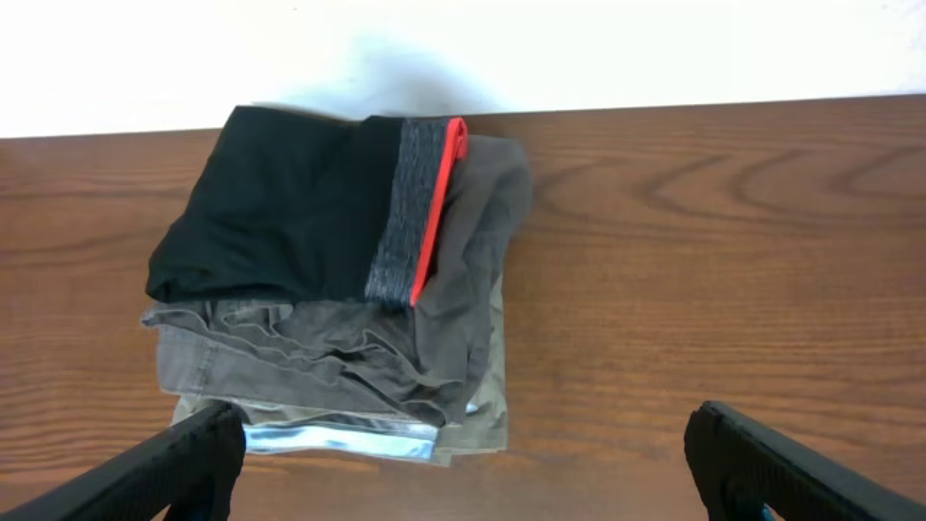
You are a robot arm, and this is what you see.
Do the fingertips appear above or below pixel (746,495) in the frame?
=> Above.
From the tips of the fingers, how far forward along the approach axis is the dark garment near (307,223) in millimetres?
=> 291 mm.
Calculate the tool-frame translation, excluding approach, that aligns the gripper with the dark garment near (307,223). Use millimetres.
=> Left: 132 mm, then down: 71 mm.
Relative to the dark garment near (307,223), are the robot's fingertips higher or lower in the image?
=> Lower.
